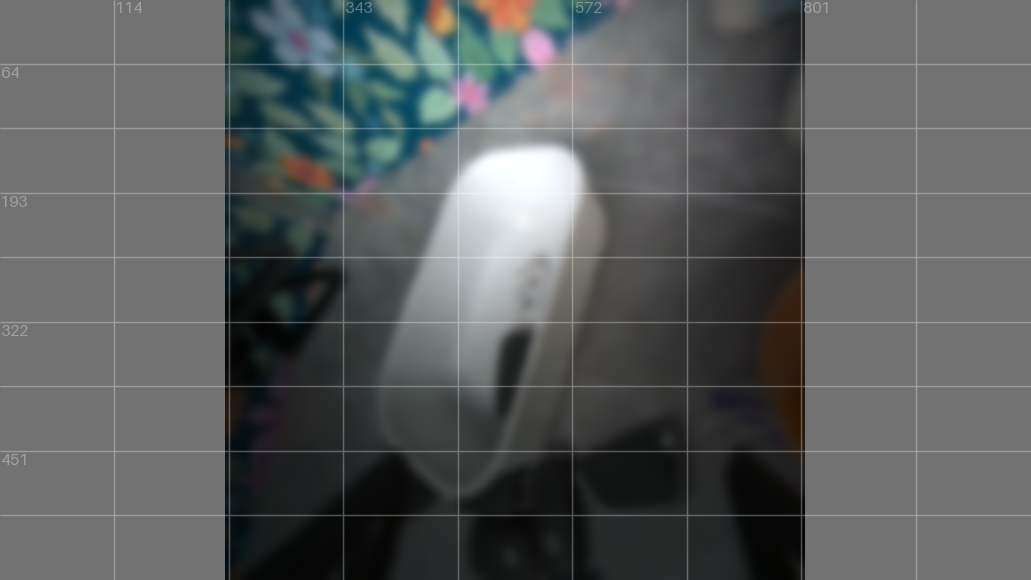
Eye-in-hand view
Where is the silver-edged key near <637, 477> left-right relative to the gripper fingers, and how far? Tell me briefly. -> It's 4.9 centimetres to the right.
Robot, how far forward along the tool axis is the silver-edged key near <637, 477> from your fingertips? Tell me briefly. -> Approximately 6.8 centimetres.
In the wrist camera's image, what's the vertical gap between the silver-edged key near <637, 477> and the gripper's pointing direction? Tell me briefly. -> 10.2 centimetres down in the tool frame.
